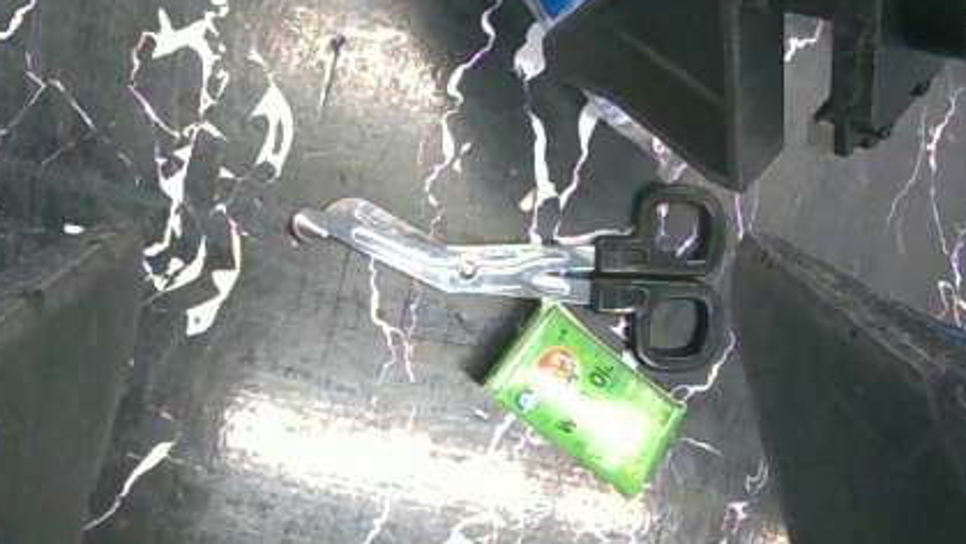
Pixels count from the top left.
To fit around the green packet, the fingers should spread 3.3 centimeters.
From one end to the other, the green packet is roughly 6.0 centimeters.
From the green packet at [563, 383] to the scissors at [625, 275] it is 4.6 centimeters.
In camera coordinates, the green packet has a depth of 30.3 centimeters.
